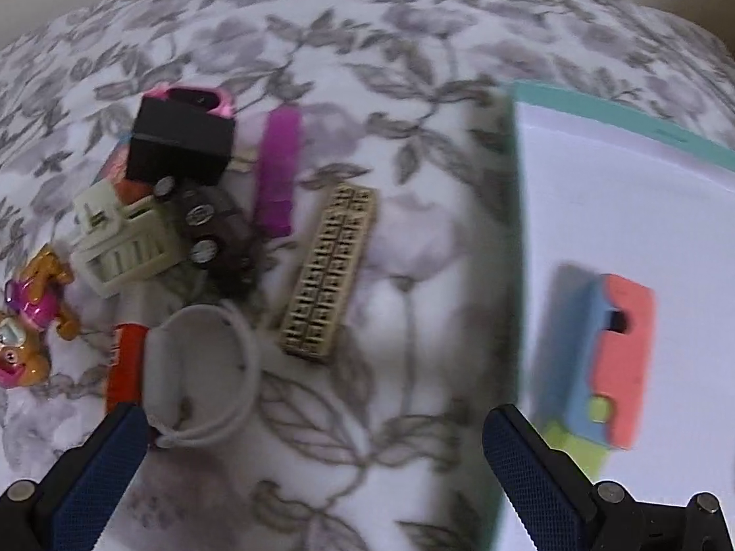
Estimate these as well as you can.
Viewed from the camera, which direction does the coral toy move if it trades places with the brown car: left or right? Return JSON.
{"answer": "left"}
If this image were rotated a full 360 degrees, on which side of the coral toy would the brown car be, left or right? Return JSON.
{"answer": "left"}
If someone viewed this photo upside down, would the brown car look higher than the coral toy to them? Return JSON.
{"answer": "no"}
